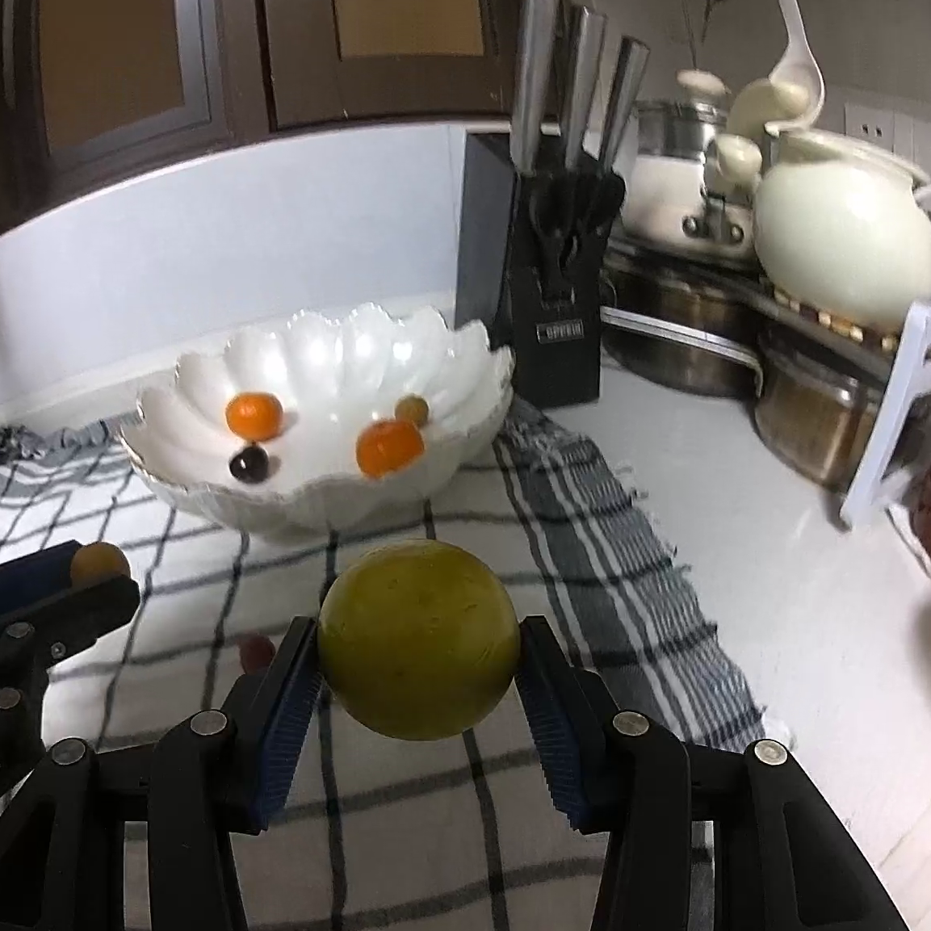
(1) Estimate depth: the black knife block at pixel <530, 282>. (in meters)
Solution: In this image, the depth of the black knife block at pixel <530, 282> is roughly 0.348m.
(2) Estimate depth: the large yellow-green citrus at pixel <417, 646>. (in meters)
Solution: In this image, the depth of the large yellow-green citrus at pixel <417, 646> is roughly 0.096m.
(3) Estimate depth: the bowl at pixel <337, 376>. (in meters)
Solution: In this image, the depth of the bowl at pixel <337, 376> is roughly 0.443m.
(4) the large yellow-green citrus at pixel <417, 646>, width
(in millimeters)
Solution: The estimated width of the large yellow-green citrus at pixel <417, 646> is 44mm.
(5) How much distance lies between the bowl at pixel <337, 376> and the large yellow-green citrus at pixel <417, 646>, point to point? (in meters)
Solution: The 3D distance between the bowl at pixel <337, 376> and the large yellow-green citrus at pixel <417, 646> comes to 0.380m.
